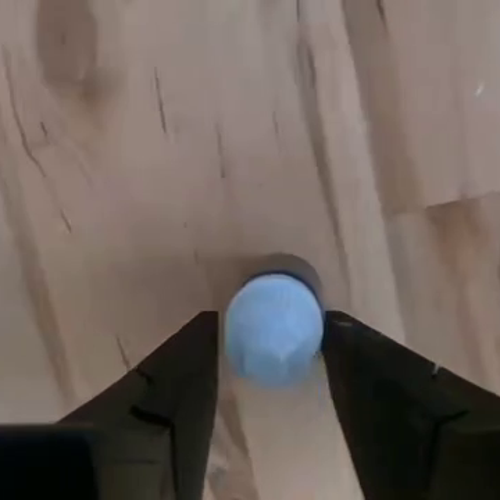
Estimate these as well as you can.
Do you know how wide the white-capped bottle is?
0.021 m
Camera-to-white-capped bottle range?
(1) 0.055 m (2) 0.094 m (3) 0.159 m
2
